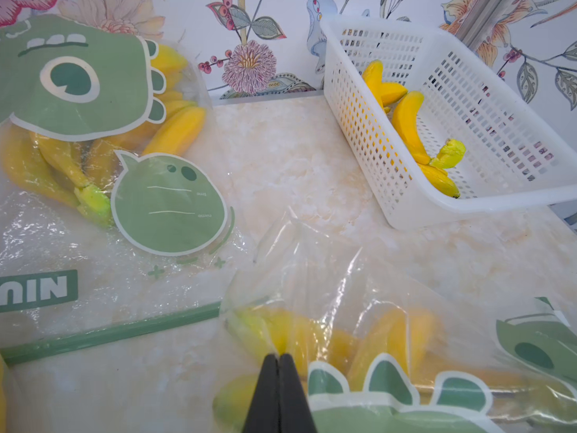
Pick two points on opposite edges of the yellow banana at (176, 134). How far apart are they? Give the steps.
Physical size ≈ 3.9 cm
Edge pixels: (163, 124), (190, 144)
Size in the image = sqrt((190 - 163)^2 + (144 - 124)^2) = 34 px
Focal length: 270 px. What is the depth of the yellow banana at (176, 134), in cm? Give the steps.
Distance = focal length * physical size / size in the image = 270 * 3.9 / 34 = 31.0 cm
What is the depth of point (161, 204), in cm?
27.0
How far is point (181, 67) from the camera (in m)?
0.32
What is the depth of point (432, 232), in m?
0.36
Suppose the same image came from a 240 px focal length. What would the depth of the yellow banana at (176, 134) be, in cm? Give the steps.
Distance = focal length * physical size / size in the image = 240 * 3.9 / 34 = 27.5 cm
